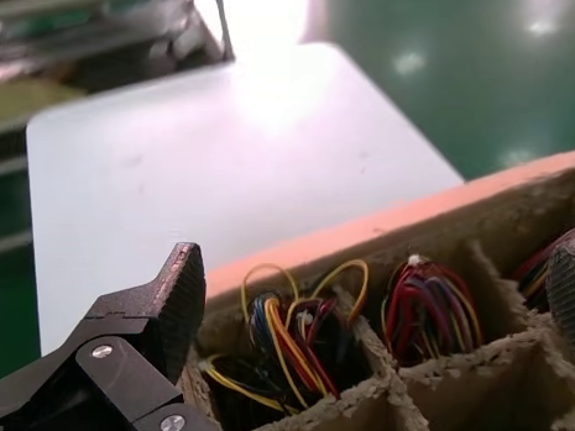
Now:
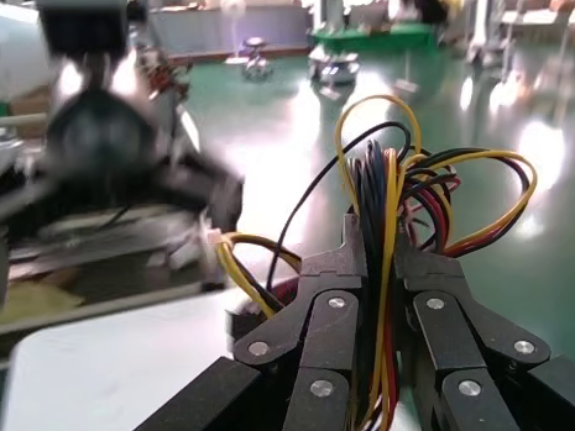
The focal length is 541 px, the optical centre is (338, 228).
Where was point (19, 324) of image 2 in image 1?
[24, 117]
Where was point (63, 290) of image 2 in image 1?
[64, 84]
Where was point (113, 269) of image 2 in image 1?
[113, 60]
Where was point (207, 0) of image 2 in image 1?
out of view
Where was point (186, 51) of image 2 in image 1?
out of view
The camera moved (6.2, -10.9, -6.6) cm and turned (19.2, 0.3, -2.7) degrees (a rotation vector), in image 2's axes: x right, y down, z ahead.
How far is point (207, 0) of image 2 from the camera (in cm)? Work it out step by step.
Same point in image 1: out of view, so can't triangulate
Depth by eye ≈ 599.3 cm
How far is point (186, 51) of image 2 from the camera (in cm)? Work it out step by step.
Same point in image 1: out of view, so can't triangulate
Depth by eye ≈ 611.5 cm
